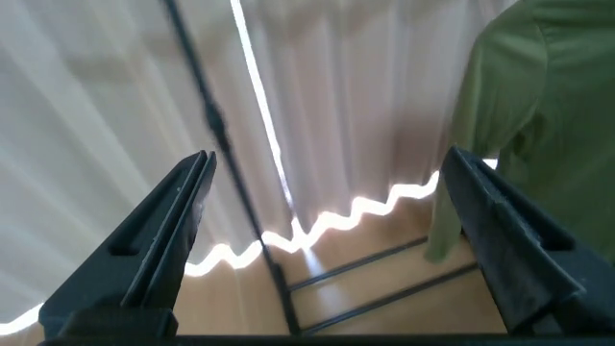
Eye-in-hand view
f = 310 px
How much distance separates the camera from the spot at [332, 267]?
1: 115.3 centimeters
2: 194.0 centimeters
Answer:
1: 115.3 centimeters
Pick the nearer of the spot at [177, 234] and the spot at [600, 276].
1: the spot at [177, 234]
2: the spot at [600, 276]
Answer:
2: the spot at [600, 276]
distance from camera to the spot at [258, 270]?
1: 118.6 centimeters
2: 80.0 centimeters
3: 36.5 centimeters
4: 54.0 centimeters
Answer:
1: 118.6 centimeters
